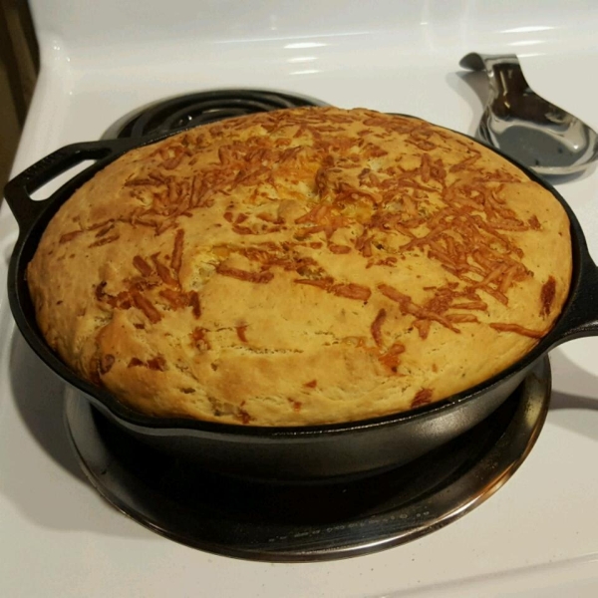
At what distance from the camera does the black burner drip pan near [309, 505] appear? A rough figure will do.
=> 46cm
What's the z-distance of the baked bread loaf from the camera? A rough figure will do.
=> 44cm
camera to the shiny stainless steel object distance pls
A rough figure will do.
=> 71cm
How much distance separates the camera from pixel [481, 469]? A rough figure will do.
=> 47cm
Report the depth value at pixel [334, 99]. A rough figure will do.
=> 74cm
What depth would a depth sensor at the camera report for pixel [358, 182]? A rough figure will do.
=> 48cm
